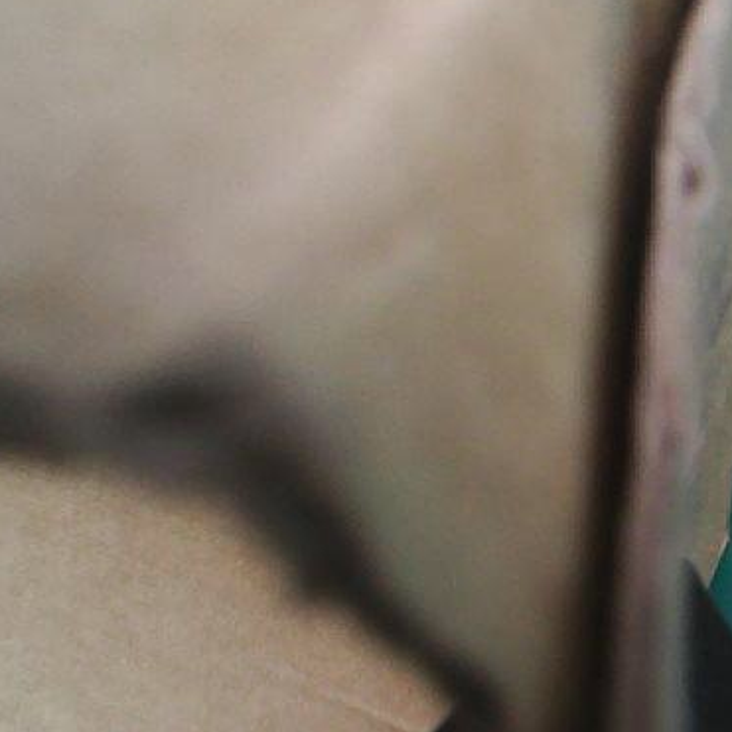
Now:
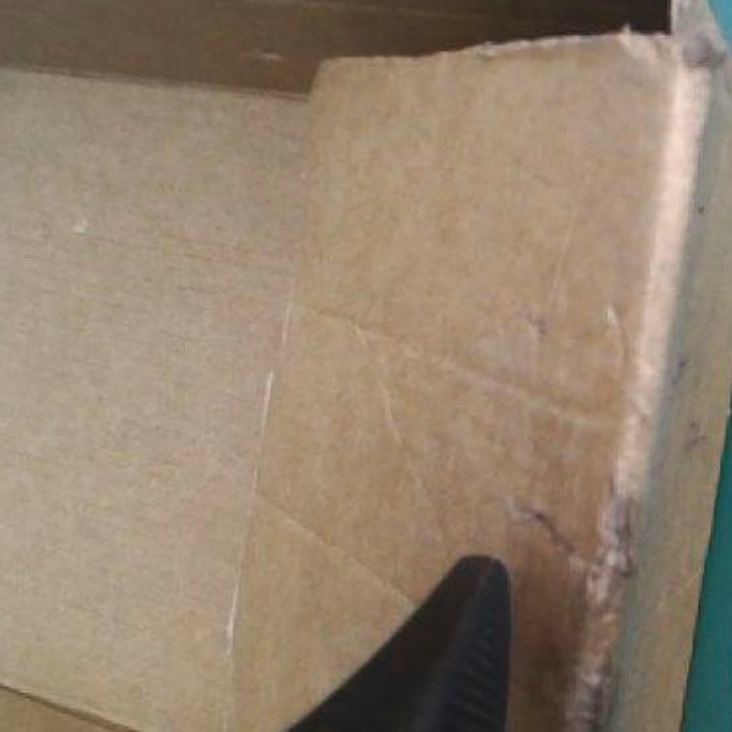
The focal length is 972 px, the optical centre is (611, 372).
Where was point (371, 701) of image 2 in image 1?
on the gripper
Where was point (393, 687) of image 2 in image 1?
on the gripper
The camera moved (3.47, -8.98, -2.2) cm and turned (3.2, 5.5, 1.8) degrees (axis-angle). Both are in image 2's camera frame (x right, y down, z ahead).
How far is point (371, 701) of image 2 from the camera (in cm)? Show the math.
In image 1: it moves with the camera, so can't triangulate
Estimated depth ≈ 8.4 cm
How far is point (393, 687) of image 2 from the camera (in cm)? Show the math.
In image 1: it moves with the camera, so can't triangulate
Estimated depth ≈ 8.7 cm
